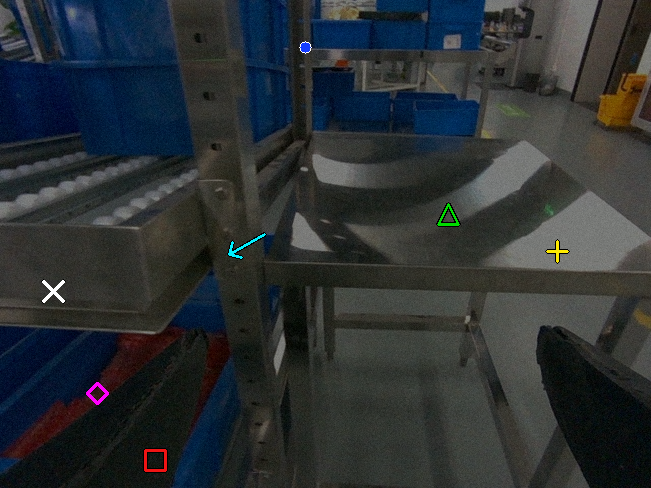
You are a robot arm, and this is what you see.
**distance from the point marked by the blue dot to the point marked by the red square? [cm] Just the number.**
101.2

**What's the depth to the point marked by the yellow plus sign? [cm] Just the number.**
55.0

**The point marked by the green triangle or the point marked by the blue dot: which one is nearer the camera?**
point marked by the green triangle

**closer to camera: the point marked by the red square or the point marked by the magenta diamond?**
point marked by the red square

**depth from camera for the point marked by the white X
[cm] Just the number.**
34.0

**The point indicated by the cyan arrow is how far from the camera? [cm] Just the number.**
47.2

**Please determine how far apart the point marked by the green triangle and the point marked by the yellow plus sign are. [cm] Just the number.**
17.3

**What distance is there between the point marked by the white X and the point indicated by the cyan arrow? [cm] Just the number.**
17.7

